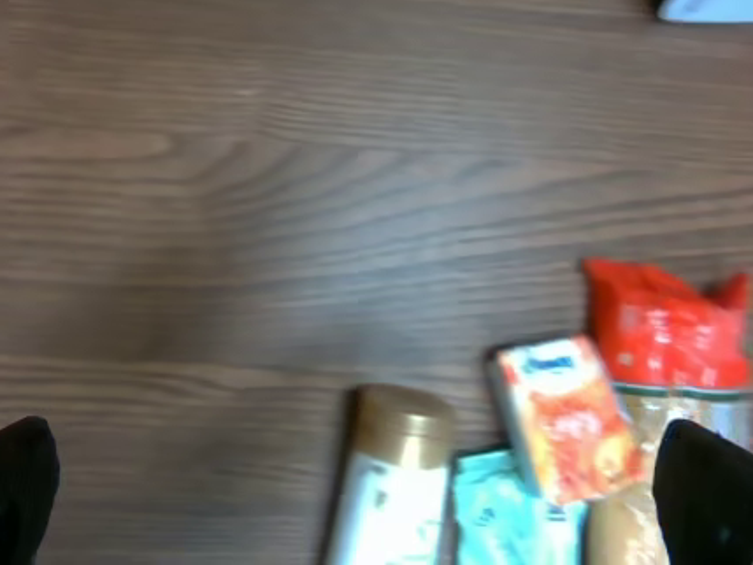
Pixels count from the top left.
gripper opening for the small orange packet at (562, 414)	57 mm
